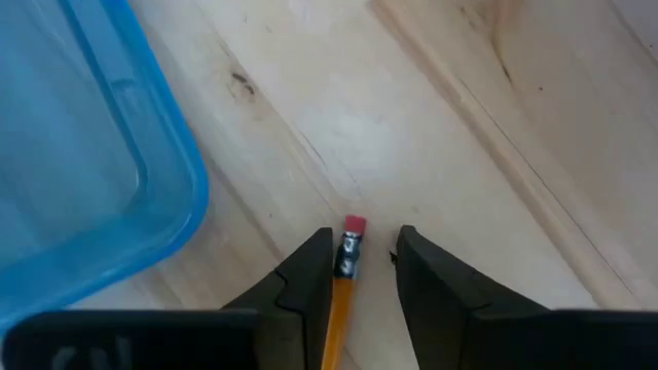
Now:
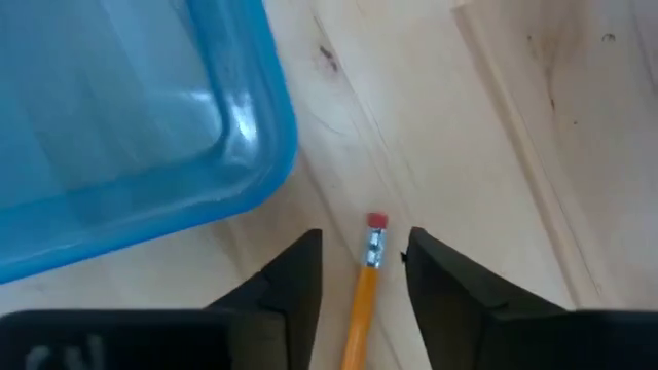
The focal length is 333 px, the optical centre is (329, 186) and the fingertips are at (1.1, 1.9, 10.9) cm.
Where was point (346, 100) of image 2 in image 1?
[270, 122]
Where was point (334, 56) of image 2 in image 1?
[248, 79]
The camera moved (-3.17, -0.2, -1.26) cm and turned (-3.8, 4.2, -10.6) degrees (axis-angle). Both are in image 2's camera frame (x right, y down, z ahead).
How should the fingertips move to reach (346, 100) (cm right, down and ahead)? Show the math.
Same point in image 1: (270, 122)
Lens distortion: small
Without the rotation = (270, 122) rotated by (3.8, -4.2, 10.6) degrees = (259, 85)
Parallax in x = 259 - 346 = -87 px
Pixels from centre = 259 - 329 = -70 px
Depth = (focal length × move right - pixels from centre × move ahead) / parallax = (333 × (-3.17) - (-70) × (-1.26)) / (-87) = (-1055.61 - 88.2) / (-87) = -1143.81 / (-87) = 13.1 cm
Right of the camera = (x - centre x) × depth / focal length = (346 - 329) × 13.1 / 333 = 0.7 cm
Down from the camera = (y - centre y) × depth / focal length = (100 - 186) × 13.1 / 333 = -3.4 cm
Offset = (right, down, depth) - fingertips = (0.7, -3.4, 13.1) - (1.1, 1.9, 10.9) = (-0.4, -5.3, 2.2) cm
Between the fingers? no
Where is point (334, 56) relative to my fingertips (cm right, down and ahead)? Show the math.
Same point in image 1: (248, 79)
Lens distortion: small
Without the rotation = (248, 79) rotated by (3.8, -4.2, 10.6) degrees = (244, 36)
Parallax in x = 244 - 334 = -90 px
Pixels from centre = 244 - 329 = -85 px
Depth = (focal length × move right - pixels from centre × move ahead) / parallax = (333 × (-3.17) - (-85) × (-1.26)) / (-90) = (-1055.61 - 107.1) / (-90) = -1162.71 / (-90) = 12.9 cm
Right of the camera = (x - centre x) × depth / focal length = (334 - 329) × 12.9 / 333 = 0.2 cm
Down from the camera = (y - centre y) × depth / focal length = (56 - 186) × 12.9 / 333 = -5.0 cm
Offset = (right, down, depth) - fingertips = (0.2, -5.0, 12.9) - (1.1, 1.9, 10.9) = (-0.9, -6.9, 2.0) cm
Between the fingers? no
